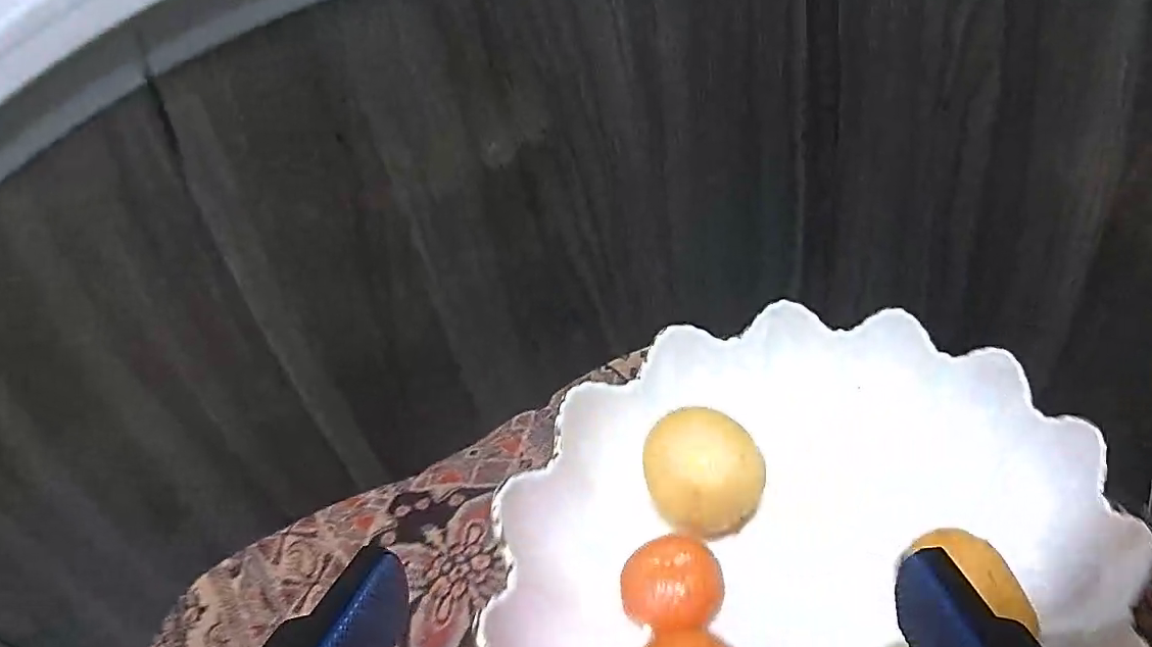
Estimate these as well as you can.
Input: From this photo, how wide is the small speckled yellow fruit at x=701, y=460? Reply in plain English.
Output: 2.1 in or so.
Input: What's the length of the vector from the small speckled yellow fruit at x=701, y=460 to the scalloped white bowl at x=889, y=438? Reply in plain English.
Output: Just about 4.3 in.
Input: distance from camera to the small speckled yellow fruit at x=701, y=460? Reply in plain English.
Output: I'd estimate 11.0 in.
